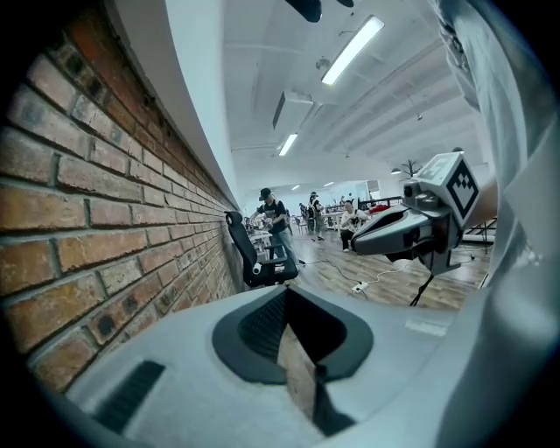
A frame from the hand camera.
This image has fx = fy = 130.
Give me the depth of point column 255, row 139. About 3.03 m.
How far back from the lens is point column 258, row 248? 1.96 m or so.
What's the camera-distance offset of point column 337, row 258 beyond point column 183, row 175? Depth difference is 1.87 m.
In terms of distance from the camera, does point column 182, row 276 exceed point column 276, row 98? (yes/no) no
